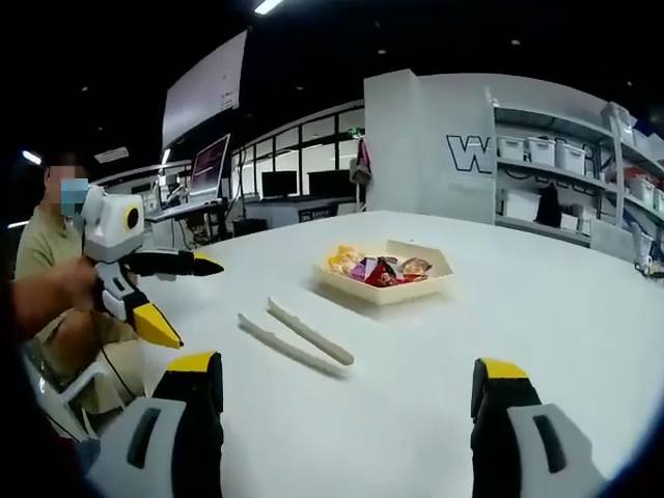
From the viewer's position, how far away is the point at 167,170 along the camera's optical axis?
13.518 feet

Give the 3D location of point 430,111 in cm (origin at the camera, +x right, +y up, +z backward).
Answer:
(108.0, 189.5, -215.3)

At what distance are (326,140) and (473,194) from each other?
11.368ft

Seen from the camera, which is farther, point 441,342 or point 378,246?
point 378,246

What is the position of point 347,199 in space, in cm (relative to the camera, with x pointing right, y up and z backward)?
(2.8, 79.7, -278.9)

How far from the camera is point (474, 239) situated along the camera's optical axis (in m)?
0.605

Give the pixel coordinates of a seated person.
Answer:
(44,243)

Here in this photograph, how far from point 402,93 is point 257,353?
3.092 meters

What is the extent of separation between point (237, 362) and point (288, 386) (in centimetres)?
5.8

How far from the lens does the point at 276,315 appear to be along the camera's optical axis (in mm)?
245

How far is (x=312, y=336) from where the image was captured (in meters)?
0.200

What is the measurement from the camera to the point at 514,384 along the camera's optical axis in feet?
0.201

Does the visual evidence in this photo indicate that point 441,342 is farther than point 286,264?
No

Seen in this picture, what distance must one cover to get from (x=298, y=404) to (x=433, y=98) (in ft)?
10.311

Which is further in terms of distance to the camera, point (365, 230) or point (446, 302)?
point (365, 230)

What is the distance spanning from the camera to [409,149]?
2386 mm

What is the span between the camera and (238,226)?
2522 millimetres

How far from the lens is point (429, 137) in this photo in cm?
227.9
